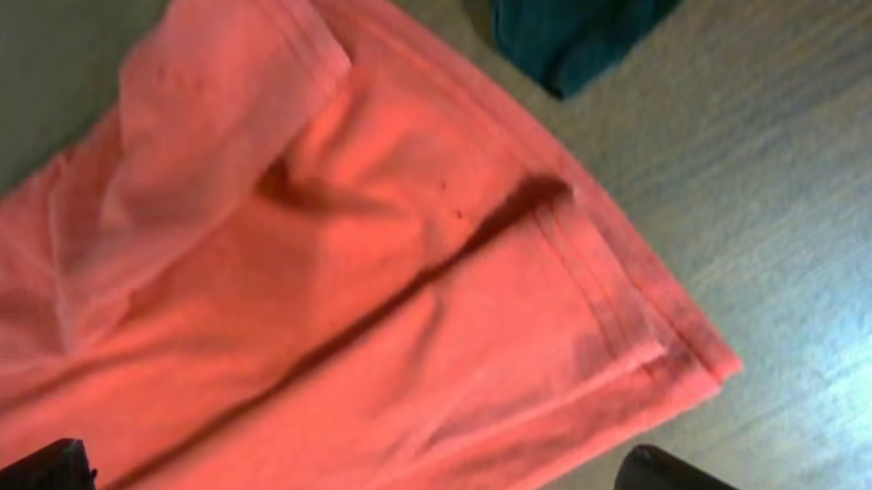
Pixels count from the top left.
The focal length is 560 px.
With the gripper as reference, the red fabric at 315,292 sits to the left.
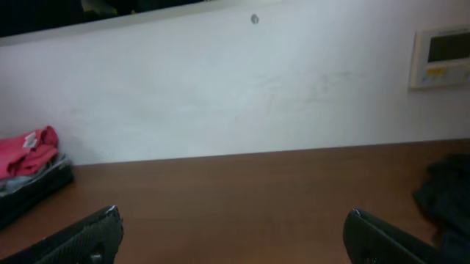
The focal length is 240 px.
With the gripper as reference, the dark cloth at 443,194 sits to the right.
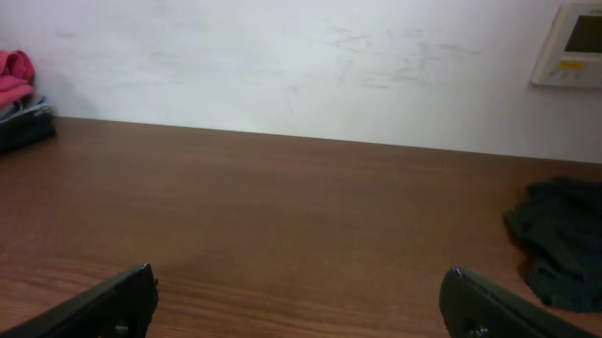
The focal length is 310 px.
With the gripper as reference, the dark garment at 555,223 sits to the right.
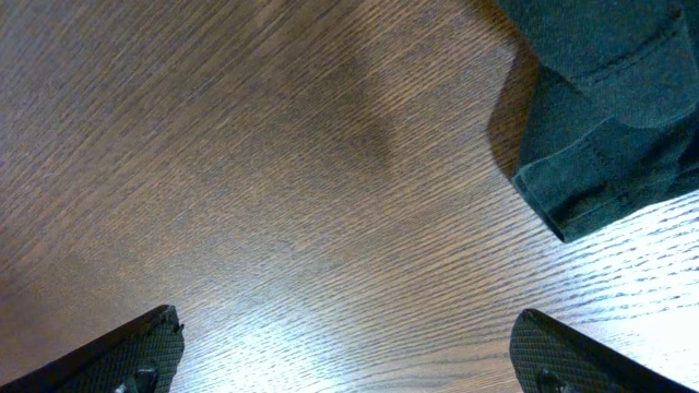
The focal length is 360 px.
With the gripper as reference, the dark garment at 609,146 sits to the right.
